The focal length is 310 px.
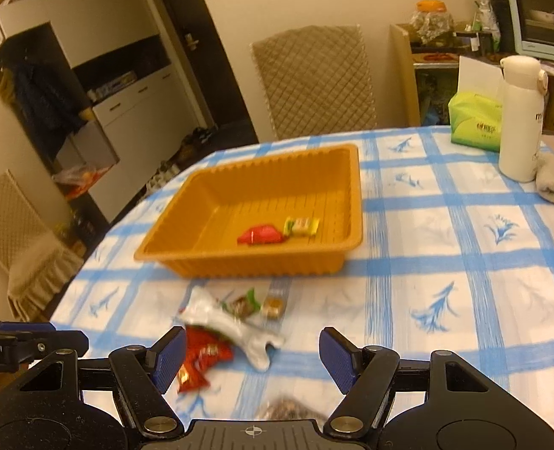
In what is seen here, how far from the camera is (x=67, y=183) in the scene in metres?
1.992

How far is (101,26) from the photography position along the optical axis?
1949 mm

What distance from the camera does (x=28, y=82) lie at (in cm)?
155.3

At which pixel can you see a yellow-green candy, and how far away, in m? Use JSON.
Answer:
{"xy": [301, 225], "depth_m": 0.411}

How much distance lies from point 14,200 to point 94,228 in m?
0.726

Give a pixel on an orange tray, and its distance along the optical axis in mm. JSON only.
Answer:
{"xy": [354, 201], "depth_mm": 337}

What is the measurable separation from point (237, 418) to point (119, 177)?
238.6cm

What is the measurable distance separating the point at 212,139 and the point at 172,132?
1.434ft

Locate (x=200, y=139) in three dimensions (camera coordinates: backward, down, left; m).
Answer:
(-3.027, -0.861, 0.745)

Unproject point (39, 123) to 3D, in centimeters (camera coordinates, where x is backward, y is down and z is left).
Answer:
(-170.1, -77.5, 164.3)

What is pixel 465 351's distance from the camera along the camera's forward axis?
23.3 centimetres

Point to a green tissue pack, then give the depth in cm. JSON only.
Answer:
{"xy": [475, 121], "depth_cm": 44.7}

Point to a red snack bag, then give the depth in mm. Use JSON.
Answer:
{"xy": [201, 356], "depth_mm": 289}

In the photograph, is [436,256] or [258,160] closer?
[436,256]

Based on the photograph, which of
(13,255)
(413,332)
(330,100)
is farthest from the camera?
(13,255)

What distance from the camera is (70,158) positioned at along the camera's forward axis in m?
2.082

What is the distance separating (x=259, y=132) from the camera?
5.176 feet

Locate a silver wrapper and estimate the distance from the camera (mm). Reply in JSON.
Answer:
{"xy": [220, 318], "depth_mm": 304}

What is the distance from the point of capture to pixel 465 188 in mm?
402

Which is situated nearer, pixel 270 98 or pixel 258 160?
pixel 258 160

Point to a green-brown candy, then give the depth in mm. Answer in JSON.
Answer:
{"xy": [246, 303], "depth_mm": 334}

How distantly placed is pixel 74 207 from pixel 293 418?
241.2cm

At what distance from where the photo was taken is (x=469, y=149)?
48.1 cm
